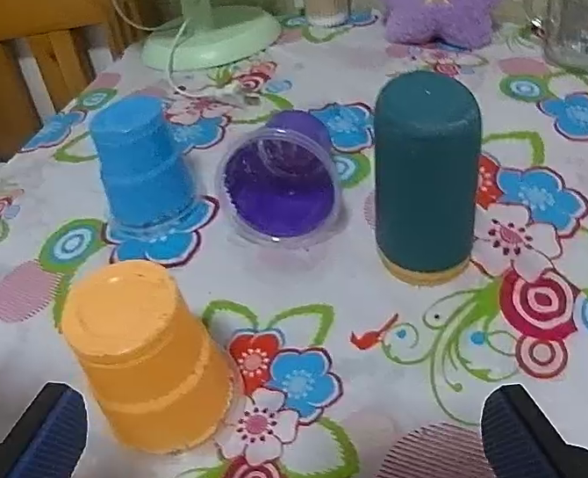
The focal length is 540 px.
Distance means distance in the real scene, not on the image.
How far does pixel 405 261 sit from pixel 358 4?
475 millimetres

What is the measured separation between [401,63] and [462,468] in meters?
0.423

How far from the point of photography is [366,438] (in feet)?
0.794

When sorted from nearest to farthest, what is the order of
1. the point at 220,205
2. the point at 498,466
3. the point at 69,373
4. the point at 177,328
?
the point at 498,466 → the point at 177,328 → the point at 69,373 → the point at 220,205

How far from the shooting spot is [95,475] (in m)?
0.239

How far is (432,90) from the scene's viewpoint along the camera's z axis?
0.858 feet

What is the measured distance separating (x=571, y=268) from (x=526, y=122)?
0.572ft

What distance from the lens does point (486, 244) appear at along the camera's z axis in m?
0.327

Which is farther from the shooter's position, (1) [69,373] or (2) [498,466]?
(1) [69,373]

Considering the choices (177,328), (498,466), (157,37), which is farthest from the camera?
(157,37)

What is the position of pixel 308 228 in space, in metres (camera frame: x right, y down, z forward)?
(0.009, -0.006, 0.344)

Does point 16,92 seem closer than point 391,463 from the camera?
No

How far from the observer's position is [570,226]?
0.328m

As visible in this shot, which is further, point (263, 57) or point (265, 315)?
point (263, 57)

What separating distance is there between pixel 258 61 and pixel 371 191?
0.897ft

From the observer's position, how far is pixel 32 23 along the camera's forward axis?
0.743 metres

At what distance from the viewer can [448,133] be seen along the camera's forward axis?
243mm

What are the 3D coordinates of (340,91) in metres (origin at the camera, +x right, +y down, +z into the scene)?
(0.044, -0.139, 0.500)

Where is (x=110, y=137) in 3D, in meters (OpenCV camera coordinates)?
(-0.120, -0.066, 0.335)

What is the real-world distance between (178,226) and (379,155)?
0.166m

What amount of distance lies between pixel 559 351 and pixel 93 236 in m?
0.320

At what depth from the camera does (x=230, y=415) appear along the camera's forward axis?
0.853ft

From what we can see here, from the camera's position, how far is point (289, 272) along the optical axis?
1.082 ft
